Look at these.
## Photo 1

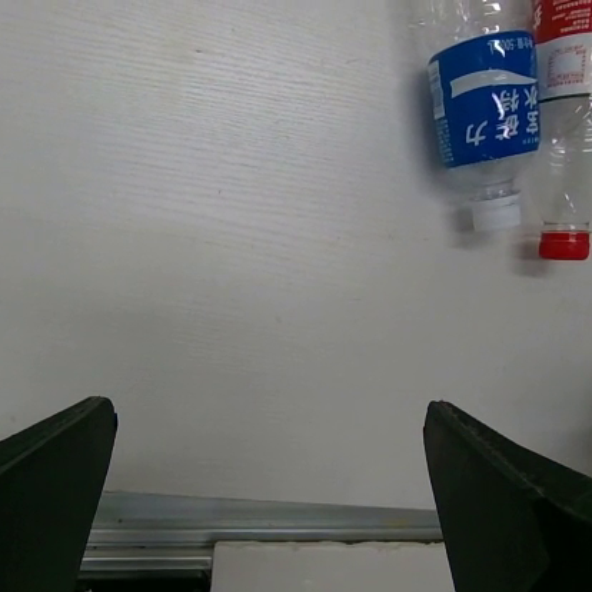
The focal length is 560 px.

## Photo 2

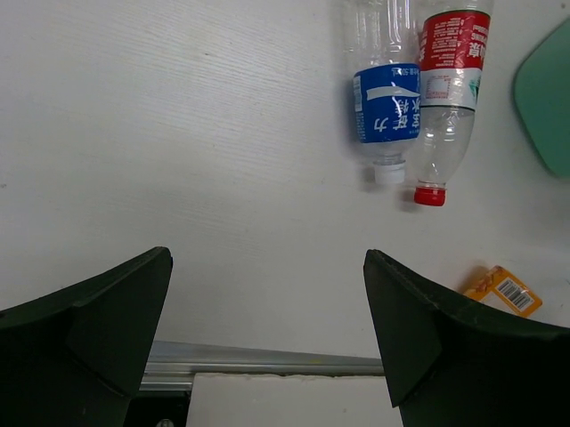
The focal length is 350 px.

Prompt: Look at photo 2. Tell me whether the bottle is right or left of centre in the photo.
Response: right

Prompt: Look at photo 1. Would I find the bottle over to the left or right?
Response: right

